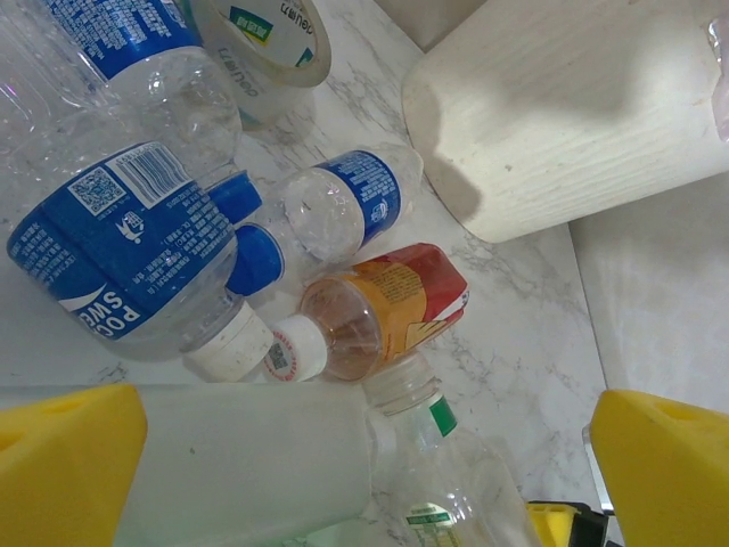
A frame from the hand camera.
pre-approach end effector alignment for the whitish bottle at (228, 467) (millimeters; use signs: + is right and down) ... (-44, +51)
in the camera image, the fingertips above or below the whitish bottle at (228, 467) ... above
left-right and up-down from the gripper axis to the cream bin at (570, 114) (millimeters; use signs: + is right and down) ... (+152, -11)
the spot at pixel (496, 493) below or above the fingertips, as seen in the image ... below
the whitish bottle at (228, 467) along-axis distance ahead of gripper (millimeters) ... 23
